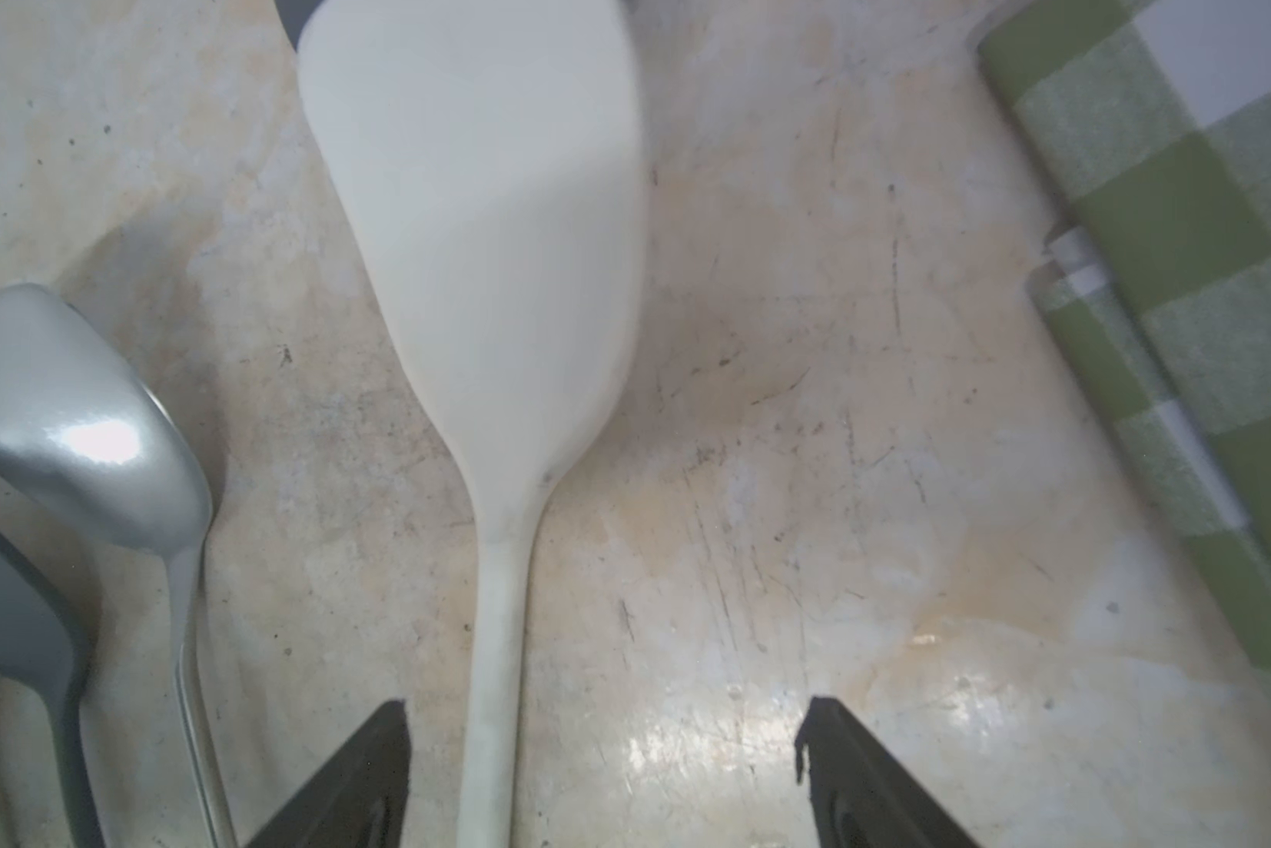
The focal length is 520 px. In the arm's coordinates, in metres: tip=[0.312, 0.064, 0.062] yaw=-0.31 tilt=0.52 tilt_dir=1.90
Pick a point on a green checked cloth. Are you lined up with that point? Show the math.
Green checked cloth: at (1172, 74)
Going straight down, the gripper lands at: (676, 602)
Error right in the picture ≈ 0.096 m
Error up in the picture ≈ 0.111 m
Picture right, in the arm's axes = (cos(yaw), sin(yaw)) = (cos(-0.31), sin(-0.31)) = (0.952, -0.305)
Picture up, in the arm's axes = (-sin(yaw), cos(yaw)) = (0.305, 0.952)
Move = error right · picture right + error up · picture up = 0.096 · (0.952, -0.305) + 0.111 · (0.305, 0.952) = (0.125, 0.076) m
New position = tip + move = (0.312, 0.064) + (0.125, 0.076) = (0.437, 0.140) m
Distance to move = √(0.125² + 0.076²) = 0.146 m
Lined up (within 0.02 m)? 0.146 ≥ 0.02, so no
